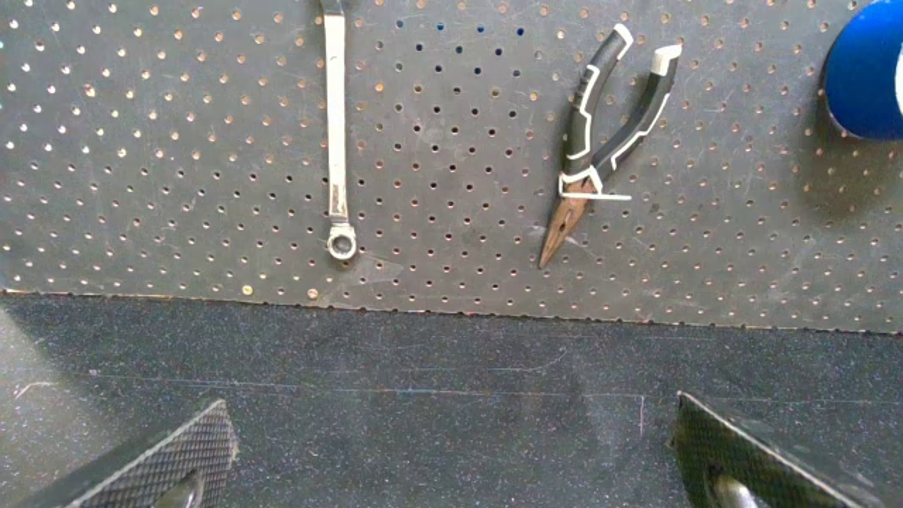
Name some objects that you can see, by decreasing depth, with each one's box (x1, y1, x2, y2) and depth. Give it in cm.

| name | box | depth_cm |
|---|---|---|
| silver wrench | [320, 0, 357, 260] | 34.8 |
| grey metal pegboard | [0, 0, 903, 332] | 32.1 |
| black and white pliers | [539, 24, 681, 268] | 31.6 |
| blue round object | [825, 0, 903, 140] | 28.2 |

